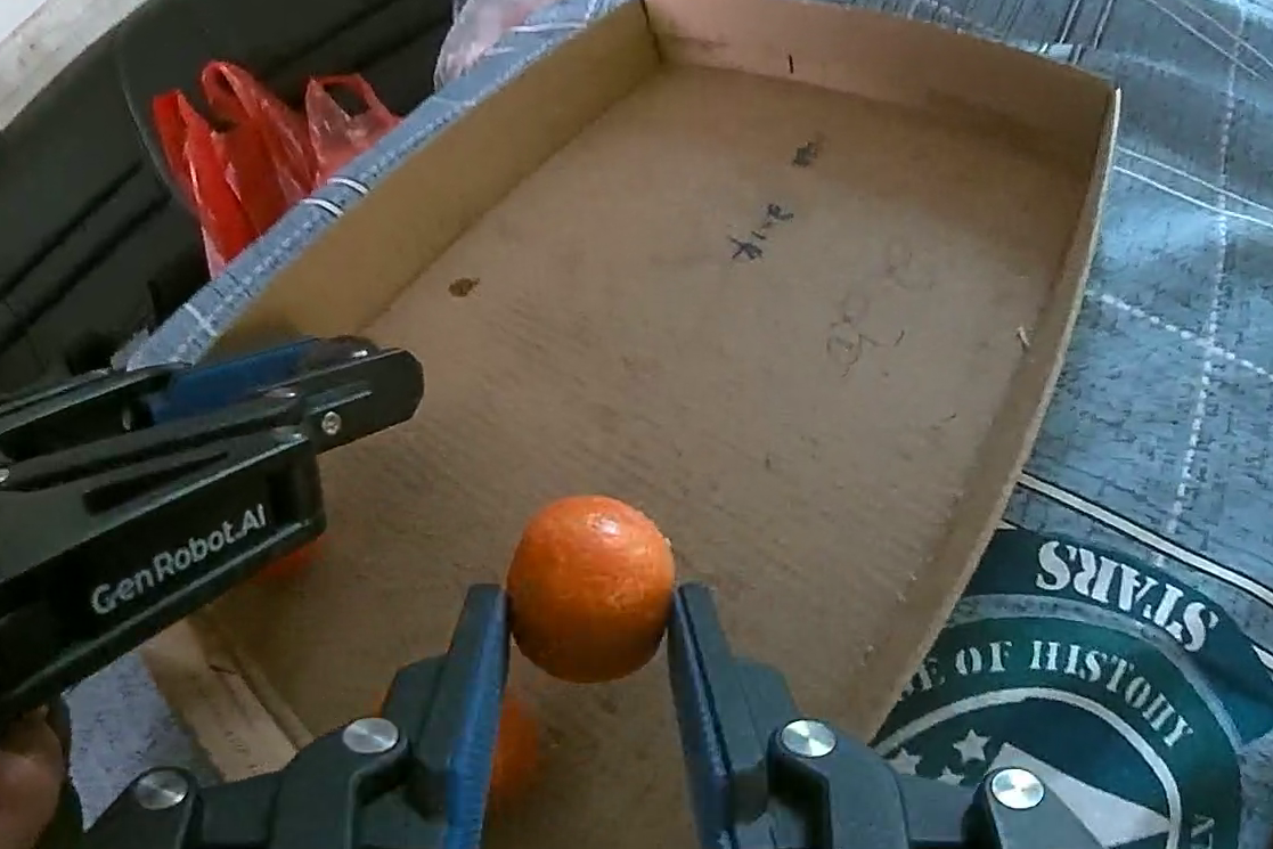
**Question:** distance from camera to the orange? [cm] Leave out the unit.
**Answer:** 10.9

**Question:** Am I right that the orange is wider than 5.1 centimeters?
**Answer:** no

